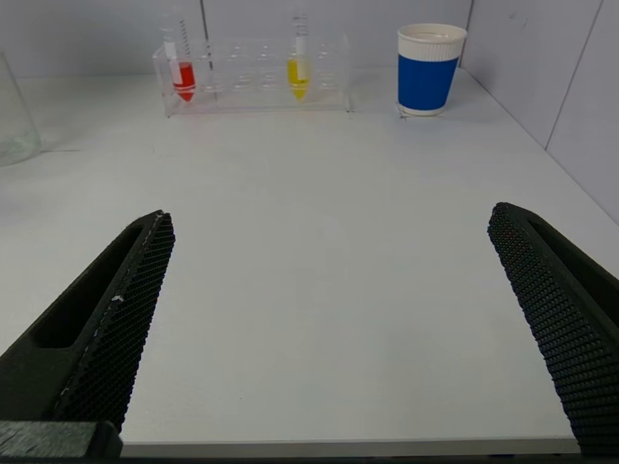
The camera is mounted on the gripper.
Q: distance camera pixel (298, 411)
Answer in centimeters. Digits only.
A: 22.0
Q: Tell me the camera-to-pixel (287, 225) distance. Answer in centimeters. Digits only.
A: 34.8
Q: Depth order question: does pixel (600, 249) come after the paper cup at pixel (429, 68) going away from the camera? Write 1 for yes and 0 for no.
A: 0
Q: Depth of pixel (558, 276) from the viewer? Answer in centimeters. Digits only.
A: 9.2
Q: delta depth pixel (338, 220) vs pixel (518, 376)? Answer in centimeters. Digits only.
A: 11.9
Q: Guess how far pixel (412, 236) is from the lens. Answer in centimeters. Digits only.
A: 33.6
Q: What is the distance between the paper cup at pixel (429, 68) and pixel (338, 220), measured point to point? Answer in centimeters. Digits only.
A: 24.1
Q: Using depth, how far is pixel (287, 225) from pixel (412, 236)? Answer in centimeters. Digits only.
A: 10.1
